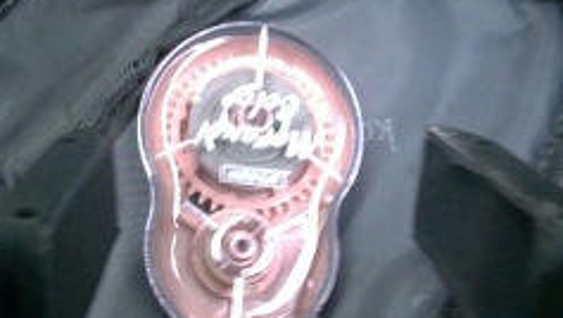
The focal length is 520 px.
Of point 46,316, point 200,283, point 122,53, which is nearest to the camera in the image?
point 46,316

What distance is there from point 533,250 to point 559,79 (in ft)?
0.29

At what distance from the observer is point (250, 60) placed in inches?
4.85

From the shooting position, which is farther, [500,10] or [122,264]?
[500,10]

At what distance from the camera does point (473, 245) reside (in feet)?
0.27

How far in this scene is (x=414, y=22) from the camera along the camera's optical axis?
0.15m

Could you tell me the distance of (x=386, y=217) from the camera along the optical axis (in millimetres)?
130

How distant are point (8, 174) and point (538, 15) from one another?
146 mm

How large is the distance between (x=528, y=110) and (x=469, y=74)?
1.7cm

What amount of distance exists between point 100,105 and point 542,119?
0.365 feet

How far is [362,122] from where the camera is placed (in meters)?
0.13

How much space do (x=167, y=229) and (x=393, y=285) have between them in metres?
0.05

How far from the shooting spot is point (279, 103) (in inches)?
4.74

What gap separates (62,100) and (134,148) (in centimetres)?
2.2

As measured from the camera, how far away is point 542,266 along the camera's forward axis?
0.07m

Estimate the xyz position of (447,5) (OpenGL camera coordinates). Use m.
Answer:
(0.047, 0.044, -0.150)

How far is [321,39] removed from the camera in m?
0.14

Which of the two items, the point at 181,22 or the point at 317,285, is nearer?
the point at 317,285

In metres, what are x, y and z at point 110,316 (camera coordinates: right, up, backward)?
(-0.039, -0.036, -0.115)

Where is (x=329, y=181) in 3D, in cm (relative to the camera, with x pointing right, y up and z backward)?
(1.0, -0.5, -12.1)

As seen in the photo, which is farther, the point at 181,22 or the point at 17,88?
the point at 181,22

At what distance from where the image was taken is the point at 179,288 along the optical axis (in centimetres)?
11.2

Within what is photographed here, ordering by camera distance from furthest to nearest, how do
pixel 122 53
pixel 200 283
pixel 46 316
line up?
pixel 122 53 → pixel 200 283 → pixel 46 316
